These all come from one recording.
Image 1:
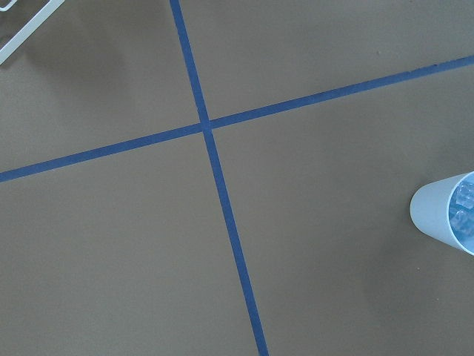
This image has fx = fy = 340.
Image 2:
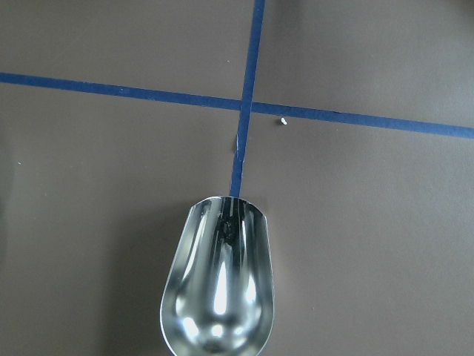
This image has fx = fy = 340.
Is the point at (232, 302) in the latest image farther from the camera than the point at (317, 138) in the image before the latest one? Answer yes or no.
no

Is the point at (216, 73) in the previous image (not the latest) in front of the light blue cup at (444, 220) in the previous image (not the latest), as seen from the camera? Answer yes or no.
no

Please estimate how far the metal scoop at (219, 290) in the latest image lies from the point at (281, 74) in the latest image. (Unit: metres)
~0.21m

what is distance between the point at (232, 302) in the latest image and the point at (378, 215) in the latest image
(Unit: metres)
~0.16m

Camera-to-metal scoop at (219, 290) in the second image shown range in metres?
~0.30m

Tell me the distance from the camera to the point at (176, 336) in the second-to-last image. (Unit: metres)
~0.37m

